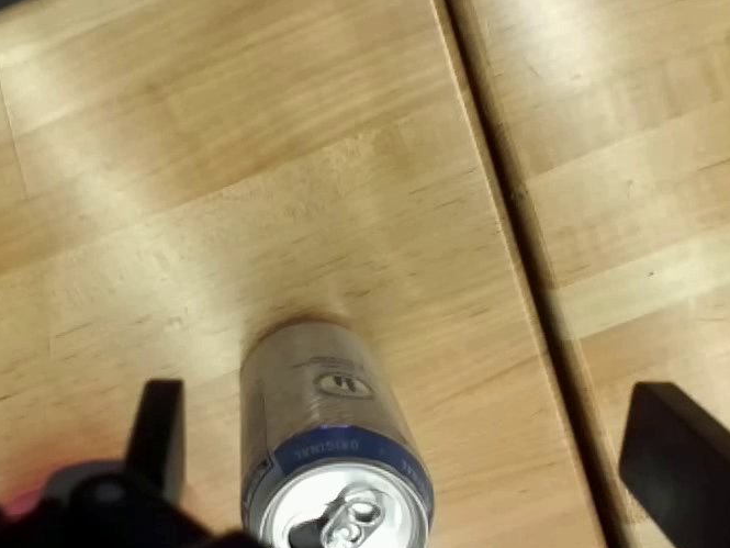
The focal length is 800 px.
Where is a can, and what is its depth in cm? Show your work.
Location: (338, 489)
Edge pixels: (242, 462), (422, 462)
Span in pixels = 422 - 242 = 180 px
Physical span ≈ 6.1 cm
Depth = focal length × physical span / span in pixels = 800 × 6.1 / 180 = 27.1 cm
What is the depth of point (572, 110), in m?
0.337
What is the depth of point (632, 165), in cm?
34.4
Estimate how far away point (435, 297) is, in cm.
35.9
